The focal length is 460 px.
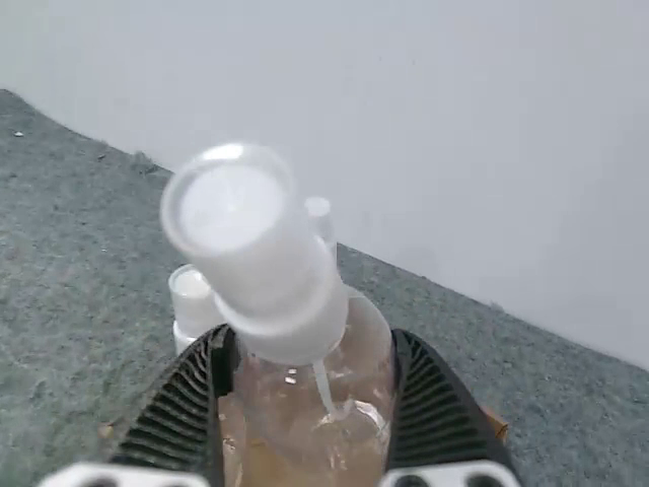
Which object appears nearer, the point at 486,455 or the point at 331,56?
the point at 486,455

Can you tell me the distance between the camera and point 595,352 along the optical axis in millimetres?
390

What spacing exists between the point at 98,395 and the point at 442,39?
34.6 cm

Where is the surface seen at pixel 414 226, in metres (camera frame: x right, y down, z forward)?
(0.076, -0.017, 0.432)

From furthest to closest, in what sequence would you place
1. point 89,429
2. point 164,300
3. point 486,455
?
point 164,300
point 89,429
point 486,455

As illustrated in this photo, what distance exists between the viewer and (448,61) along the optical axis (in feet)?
1.151

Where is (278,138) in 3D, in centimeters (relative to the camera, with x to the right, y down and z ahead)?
(-5.4, -10.3, 44.3)

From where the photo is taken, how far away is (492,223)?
40.1cm

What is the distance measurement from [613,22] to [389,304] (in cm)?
26.2

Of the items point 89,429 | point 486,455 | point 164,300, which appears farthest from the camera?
point 164,300

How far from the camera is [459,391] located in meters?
0.094

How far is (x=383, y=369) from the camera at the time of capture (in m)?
0.108

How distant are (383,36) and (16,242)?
0.359 metres

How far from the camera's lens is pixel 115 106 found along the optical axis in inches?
19.95

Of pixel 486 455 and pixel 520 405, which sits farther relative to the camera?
pixel 520 405

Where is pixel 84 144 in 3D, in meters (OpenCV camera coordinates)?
(-0.298, -0.119, 0.549)

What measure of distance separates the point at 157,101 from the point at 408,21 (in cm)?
27.4

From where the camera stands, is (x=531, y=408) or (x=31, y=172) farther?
(x=31, y=172)

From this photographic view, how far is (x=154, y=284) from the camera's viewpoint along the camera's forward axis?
1.286 feet

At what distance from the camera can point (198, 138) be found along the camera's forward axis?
48.5 centimetres

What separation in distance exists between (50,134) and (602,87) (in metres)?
0.579

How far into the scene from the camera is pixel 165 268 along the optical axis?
410 mm

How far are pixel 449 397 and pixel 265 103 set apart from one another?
0.381 meters
